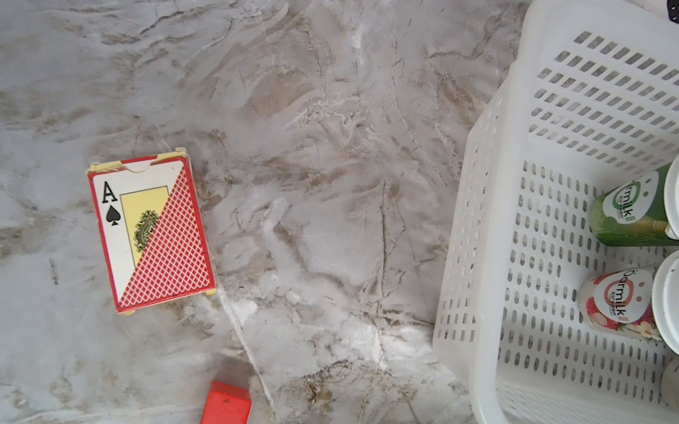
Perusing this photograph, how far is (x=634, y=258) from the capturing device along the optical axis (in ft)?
1.162

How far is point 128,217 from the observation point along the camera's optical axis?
212 mm

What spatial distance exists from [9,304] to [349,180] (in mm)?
253

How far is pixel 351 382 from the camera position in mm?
254

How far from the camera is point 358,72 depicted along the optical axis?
31.2cm

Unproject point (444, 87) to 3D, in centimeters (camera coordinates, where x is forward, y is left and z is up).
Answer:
(33.6, -8.9, 9.9)

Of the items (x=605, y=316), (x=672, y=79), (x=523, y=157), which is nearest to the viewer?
(x=523, y=157)

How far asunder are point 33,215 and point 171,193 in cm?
9.5

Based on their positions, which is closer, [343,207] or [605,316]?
[343,207]

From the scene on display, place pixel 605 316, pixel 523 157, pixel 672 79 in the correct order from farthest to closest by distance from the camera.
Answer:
1. pixel 605 316
2. pixel 672 79
3. pixel 523 157

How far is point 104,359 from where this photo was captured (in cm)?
20.5

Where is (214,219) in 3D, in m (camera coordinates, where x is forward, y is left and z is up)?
(0.248, 0.094, -0.006)

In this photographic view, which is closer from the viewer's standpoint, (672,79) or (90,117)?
(90,117)

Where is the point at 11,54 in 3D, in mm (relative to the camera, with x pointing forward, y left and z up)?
(230, 231, 104)

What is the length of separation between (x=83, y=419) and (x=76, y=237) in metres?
0.114

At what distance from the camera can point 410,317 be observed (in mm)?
280

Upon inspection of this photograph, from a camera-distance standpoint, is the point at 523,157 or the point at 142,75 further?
the point at 142,75

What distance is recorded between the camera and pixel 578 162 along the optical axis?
34.4 cm

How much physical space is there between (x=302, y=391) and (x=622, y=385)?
0.939ft

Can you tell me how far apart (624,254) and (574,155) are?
0.333 feet

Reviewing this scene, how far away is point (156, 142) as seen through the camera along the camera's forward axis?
0.813 ft

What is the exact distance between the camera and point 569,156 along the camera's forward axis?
33.9 cm

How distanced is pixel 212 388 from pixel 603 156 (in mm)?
364
